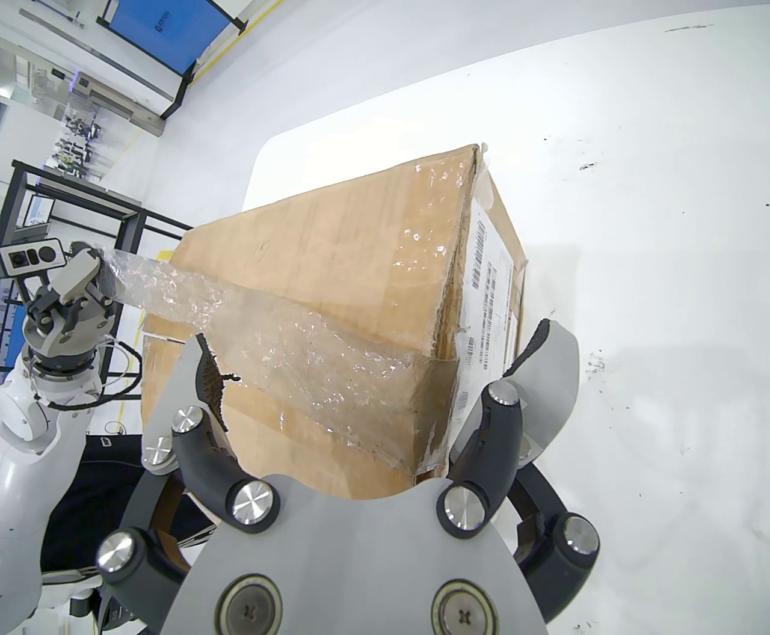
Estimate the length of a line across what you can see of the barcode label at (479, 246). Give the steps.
True size ≈ 3.2 cm
Endpoints: (475, 288), (482, 221)
Size in pixels = sqrt((482 - 475)^2 + (288 - 221)^2) = 67 px
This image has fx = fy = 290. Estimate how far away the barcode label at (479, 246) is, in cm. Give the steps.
Distance from the camera = focal length * true size / size in pixels = 290 * 3.2 / 67 = 13.9 cm
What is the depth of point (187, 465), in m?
0.071
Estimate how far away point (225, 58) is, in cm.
277.4
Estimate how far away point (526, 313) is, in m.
0.242
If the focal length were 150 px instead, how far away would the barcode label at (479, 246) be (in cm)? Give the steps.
Distance from the camera = focal length * true size / size in pixels = 150 * 3.2 / 67 = 7.2 cm
